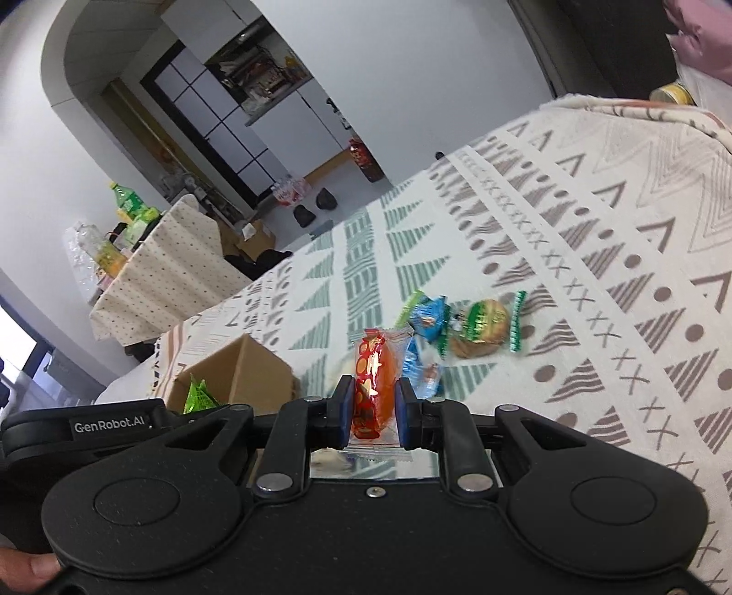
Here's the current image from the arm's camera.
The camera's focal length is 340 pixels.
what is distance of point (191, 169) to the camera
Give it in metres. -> approx. 2.772 m
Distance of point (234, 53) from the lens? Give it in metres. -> approx. 2.084 m
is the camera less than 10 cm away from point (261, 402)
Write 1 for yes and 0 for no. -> 0
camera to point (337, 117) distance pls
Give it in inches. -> approx. 90.3 in
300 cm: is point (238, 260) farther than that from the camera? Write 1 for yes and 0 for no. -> 0
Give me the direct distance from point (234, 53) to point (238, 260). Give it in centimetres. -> approx. 197.4 cm
